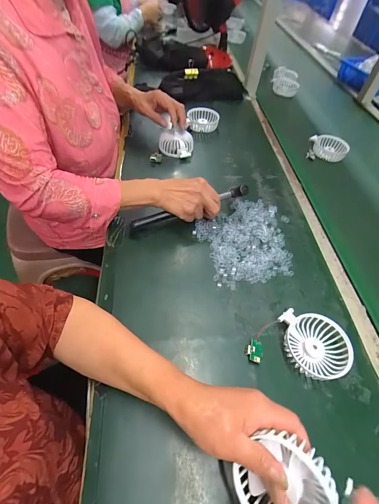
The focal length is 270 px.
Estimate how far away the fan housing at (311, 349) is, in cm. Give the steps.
Edge pixels: (283, 344), (351, 344)
Actual span ≈ 10.1 cm
Apparent span = 351 - 283 = 68 px
Depth = focal length * actual span / apparent span = 270 * 10.1 / 68 = 40.1 cm
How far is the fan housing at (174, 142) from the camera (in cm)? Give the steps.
Edge pixels: (158, 143), (193, 143)
Actual span ≈ 8.9 cm
Apparent span = 193 - 158 = 35 px
Depth = focal length * actual span / apparent span = 270 * 8.9 / 35 = 68.7 cm
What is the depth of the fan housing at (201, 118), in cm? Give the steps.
Edge pixels: (187, 120), (219, 119)
Actual span ≈ 9.1 cm
Apparent span = sqrt((219 - 187)^2 + (120 - 119)^2) = 32 px
Depth = focal length * actual span / apparent span = 270 * 9.1 / 32 = 76.8 cm
